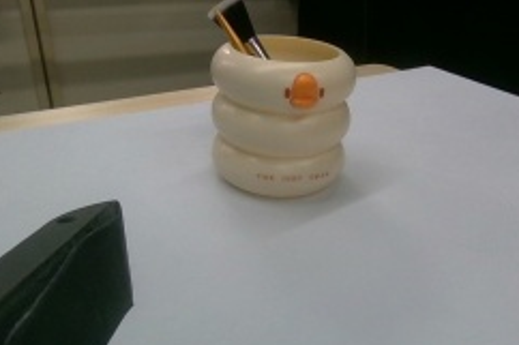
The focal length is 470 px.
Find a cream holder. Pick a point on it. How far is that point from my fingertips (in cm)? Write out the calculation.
Where the fingertips would meet: at (345, 213), depth: about 11.2 cm
Cream holder: at (277, 106), depth: about 29.7 cm
Forward = object depth - fingertip depth = 29.7 - 11.2 = 18.5 cm
Right of the fingertips: about -2.6 cm
Down from the fingertips: about -5.8 cm
Total distance = sqrt(forward^2 + right^2 + down^2) = sqrt(18.5^2 + (-2.6)^2 + (-5.8)^2) = 19.6 cm
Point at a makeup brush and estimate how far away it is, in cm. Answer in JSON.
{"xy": [228, 13], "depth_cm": 31.9}
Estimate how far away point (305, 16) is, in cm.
154.4
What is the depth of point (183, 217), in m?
0.306
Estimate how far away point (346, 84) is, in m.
0.314
